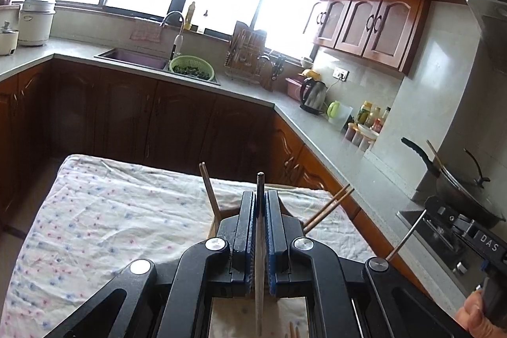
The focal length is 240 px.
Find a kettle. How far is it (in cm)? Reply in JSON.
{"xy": [313, 90], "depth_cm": 160.4}
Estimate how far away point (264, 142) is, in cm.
151.3
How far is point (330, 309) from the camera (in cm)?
4.8
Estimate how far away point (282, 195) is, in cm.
68.1
